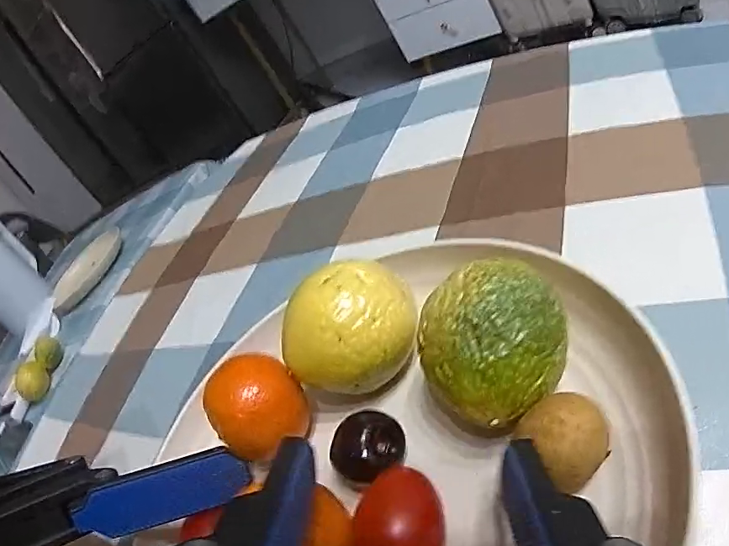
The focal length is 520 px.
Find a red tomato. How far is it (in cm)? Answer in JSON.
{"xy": [397, 525], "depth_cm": 12.6}
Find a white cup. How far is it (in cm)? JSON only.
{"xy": [6, 281], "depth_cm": 84.9}
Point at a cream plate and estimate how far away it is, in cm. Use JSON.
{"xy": [645, 336], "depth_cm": 13.2}
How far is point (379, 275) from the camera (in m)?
0.180
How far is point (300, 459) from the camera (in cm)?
11.4
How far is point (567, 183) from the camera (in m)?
0.236
